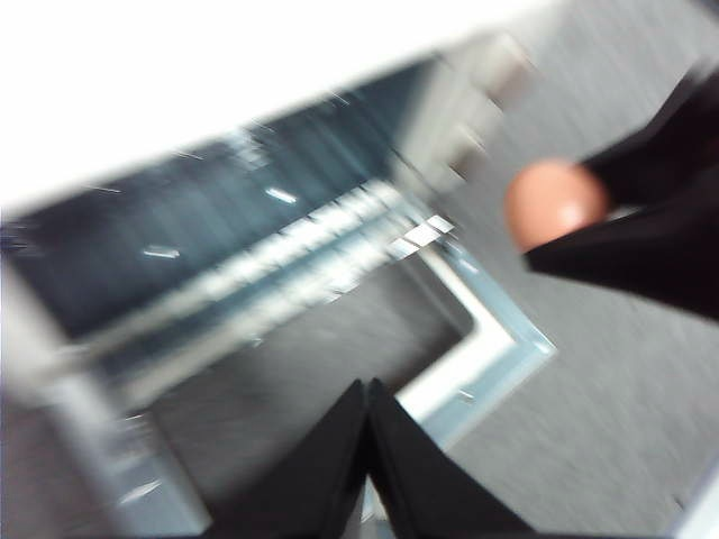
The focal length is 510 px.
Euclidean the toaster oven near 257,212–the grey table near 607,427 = 33 cm
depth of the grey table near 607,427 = 41 cm
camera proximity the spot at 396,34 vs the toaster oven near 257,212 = the spot at 396,34
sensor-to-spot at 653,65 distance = 67 cm
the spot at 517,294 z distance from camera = 45 cm
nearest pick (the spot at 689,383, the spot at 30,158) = the spot at 30,158
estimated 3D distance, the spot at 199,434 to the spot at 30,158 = 22 cm
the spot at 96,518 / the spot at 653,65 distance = 77 cm
